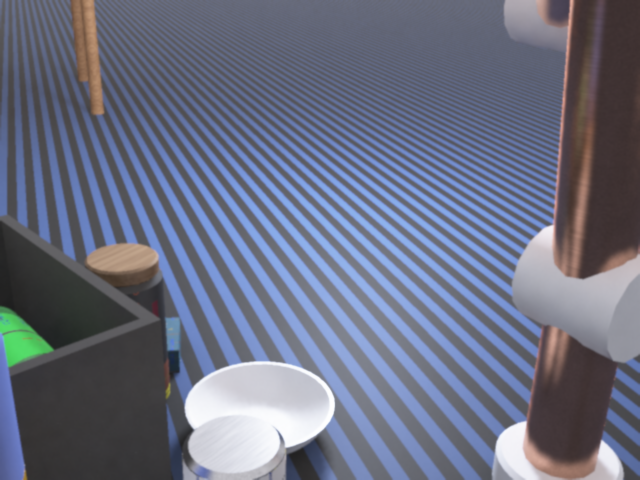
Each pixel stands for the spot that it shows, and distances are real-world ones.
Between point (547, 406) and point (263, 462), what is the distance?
23.4 centimetres

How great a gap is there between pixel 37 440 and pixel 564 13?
52.5cm

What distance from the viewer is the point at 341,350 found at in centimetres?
81.4

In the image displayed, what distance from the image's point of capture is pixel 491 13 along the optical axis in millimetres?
3763

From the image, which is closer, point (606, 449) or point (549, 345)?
point (549, 345)

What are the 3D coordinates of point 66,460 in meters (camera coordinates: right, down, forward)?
(-0.171, 0.149, 0.507)

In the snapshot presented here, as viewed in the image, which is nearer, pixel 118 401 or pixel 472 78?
pixel 118 401

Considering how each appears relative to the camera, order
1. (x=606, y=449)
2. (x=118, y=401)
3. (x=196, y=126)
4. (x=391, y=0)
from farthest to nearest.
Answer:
(x=391, y=0), (x=196, y=126), (x=606, y=449), (x=118, y=401)

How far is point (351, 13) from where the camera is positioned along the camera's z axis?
3612 millimetres

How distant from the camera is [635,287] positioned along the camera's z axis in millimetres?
503

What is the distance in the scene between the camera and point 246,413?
70.1 centimetres

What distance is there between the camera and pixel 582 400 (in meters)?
0.555

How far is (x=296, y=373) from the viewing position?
2.362ft

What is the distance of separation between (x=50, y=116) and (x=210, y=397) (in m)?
1.192

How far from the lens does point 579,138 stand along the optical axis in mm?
479

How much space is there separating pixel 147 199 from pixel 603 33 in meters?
0.902

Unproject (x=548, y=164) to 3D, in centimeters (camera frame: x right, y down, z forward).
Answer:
(44.3, -14.6, 145.5)
